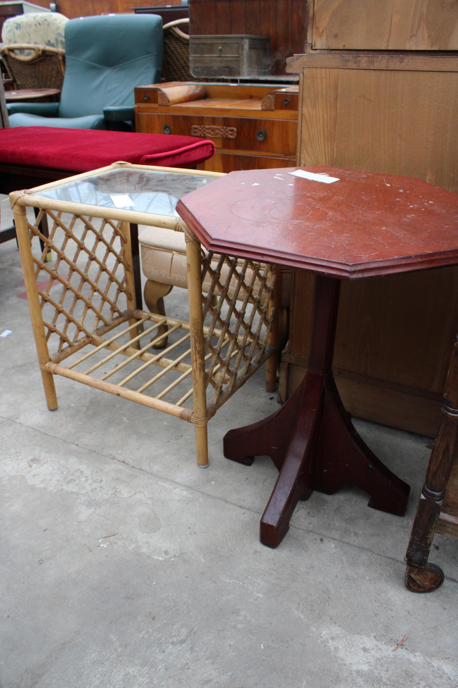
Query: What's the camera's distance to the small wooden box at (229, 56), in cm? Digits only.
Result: 308.4
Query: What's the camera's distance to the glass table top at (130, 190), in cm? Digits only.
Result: 171.5
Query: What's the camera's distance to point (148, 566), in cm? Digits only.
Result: 146.6
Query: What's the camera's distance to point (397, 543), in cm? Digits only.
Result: 150.9
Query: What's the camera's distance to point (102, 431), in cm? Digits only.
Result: 181.3
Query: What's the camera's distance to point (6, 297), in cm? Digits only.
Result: 248.9
